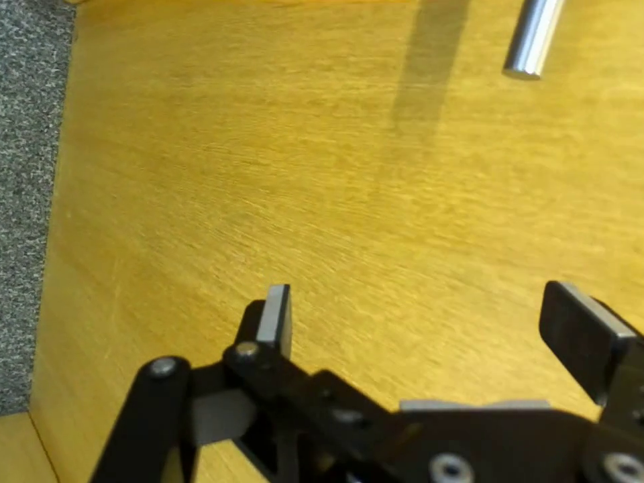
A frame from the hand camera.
The distance between the lens and the spot at column 620, row 271 is 22.9 cm.
The camera sees the spot at column 493, row 351 at a depth of 27.4 cm.
Comparing the spot at column 463, row 368 with the spot at column 57, row 184, the nearer to the camera is the spot at column 463, row 368.
Looking through the camera, the spot at column 88, row 367 is about 78.4 cm away.
In this image, the depth of the spot at column 111, row 131 is roughly 75.4 cm.
The straight-line distance between the spot at column 111, row 131 and the spot at column 88, row 367 is 40.1 cm.
